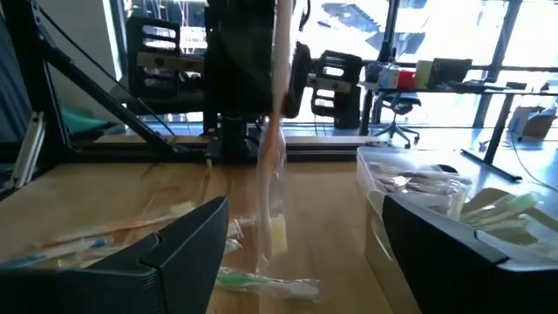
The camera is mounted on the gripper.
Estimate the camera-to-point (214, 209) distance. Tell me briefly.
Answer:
Somewhere near 8.9 cm.
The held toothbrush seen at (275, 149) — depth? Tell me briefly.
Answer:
16.7 cm or so.
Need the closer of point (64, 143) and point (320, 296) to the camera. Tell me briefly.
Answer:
That's point (320, 296).
